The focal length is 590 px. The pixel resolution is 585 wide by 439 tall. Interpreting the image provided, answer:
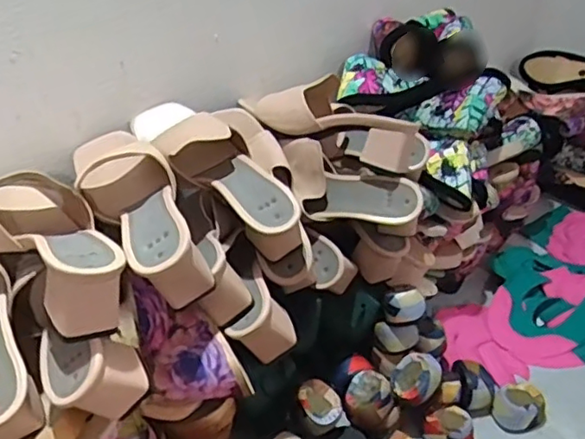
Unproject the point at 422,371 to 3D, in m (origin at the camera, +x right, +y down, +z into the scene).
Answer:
(0.153, 0.178, 0.689)

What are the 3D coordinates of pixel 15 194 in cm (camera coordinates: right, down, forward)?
(-26.9, -2.5, 59.3)

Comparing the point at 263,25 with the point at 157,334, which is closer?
the point at 157,334

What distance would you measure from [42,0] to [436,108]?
53.8 centimetres

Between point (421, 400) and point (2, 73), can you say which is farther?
point (421, 400)

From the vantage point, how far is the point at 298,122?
70.3 cm

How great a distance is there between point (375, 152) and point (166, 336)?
30.4 cm

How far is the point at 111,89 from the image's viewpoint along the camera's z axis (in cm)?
66.6

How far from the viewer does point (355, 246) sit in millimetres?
729

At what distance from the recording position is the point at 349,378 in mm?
720

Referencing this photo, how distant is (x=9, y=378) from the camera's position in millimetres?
470

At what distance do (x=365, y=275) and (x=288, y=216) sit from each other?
190mm

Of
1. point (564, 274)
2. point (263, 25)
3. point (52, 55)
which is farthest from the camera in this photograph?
point (564, 274)

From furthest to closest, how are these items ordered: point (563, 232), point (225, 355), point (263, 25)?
point (563, 232) → point (263, 25) → point (225, 355)

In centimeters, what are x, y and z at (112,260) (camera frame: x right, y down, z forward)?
(-13.7, 3.1, 46.0)

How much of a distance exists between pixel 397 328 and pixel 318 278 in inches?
4.82

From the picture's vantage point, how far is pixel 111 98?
669mm

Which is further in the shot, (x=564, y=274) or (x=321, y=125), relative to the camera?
(x=564, y=274)

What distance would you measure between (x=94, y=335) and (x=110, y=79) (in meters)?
0.315

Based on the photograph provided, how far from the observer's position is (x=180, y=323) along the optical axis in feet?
1.875

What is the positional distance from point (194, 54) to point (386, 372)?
1.510 ft

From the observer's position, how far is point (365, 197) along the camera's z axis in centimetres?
68.9

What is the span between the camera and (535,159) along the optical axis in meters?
0.984
